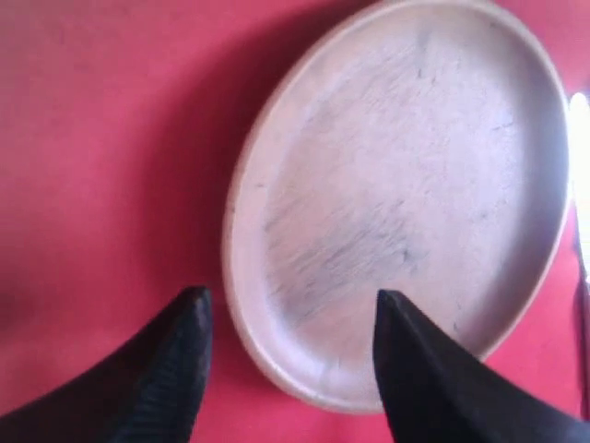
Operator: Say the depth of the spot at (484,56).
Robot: around 0.166m
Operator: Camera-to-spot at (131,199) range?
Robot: around 0.127m
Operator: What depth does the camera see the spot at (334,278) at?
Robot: around 0.165m
